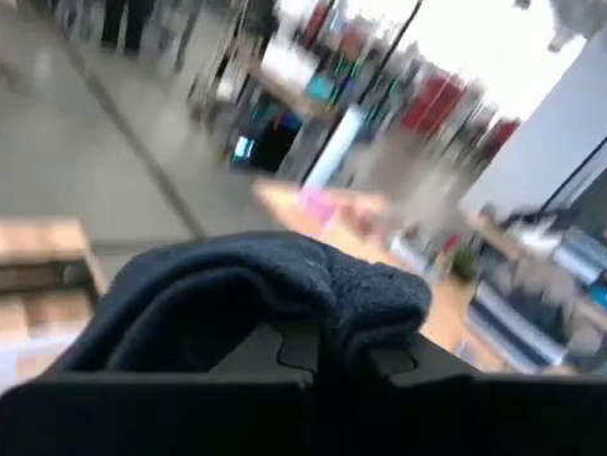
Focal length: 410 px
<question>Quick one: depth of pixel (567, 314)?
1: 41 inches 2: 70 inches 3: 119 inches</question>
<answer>1</answer>
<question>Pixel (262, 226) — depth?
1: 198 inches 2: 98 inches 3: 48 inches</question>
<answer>2</answer>
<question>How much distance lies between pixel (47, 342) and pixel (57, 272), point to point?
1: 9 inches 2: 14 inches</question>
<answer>2</answer>
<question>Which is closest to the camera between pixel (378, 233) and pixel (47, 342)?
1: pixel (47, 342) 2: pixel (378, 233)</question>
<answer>1</answer>
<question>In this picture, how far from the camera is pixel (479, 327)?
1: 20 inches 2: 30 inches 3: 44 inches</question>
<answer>3</answer>
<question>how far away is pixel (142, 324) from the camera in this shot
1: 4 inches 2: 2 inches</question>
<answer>1</answer>
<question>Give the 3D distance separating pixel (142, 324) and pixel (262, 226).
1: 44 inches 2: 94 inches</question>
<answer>2</answer>
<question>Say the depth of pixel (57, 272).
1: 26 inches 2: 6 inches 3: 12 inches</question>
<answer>1</answer>
